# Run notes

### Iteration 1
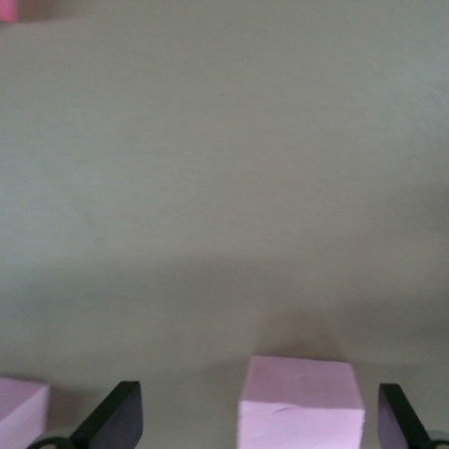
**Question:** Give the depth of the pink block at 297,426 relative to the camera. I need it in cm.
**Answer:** 19.7 cm

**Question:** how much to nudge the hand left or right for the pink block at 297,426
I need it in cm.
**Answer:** right: 1.7 cm


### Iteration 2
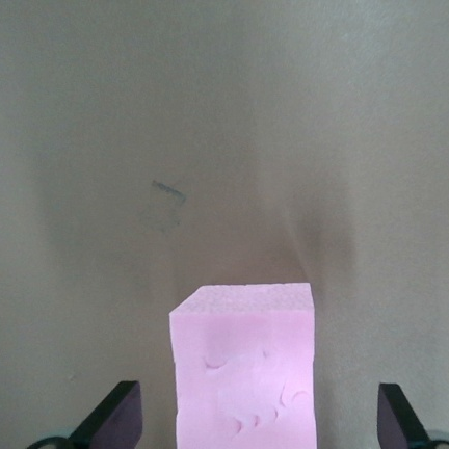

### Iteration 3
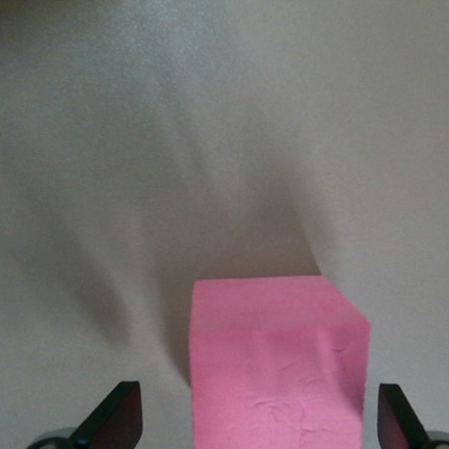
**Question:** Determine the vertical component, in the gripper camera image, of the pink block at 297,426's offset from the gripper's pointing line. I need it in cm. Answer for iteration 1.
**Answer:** down: 2.5 cm

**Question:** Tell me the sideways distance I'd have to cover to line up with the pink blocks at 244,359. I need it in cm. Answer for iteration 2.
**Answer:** left: 0.5 cm

